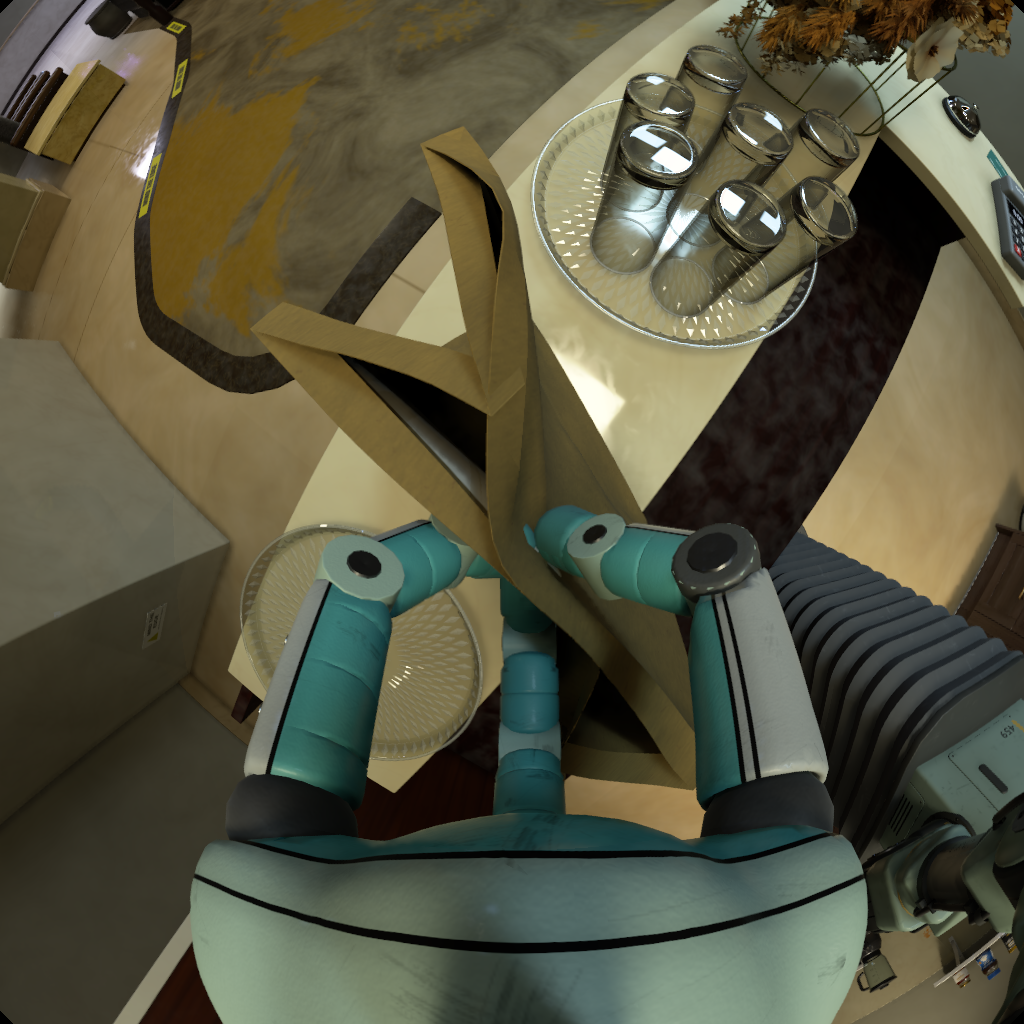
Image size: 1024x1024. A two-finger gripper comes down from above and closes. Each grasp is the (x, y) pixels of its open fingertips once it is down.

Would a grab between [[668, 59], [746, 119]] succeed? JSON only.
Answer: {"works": true}

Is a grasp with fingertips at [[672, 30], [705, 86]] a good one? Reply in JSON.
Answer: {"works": false, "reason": "finger_hits_object"}

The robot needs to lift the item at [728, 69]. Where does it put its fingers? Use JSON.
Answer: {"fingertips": [[666, 68], [746, 105]]}

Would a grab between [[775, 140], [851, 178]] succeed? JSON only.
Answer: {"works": true}

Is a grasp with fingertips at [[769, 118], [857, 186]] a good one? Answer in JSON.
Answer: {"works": true}

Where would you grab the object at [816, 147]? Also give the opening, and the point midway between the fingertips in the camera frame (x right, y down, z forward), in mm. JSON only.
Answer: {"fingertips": [[780, 120], [848, 184]], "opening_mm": 72, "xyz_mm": [235, -279, 189]}

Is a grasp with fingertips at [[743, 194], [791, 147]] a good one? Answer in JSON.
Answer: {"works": false, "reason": "blocked"}

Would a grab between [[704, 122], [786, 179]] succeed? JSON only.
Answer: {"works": true}

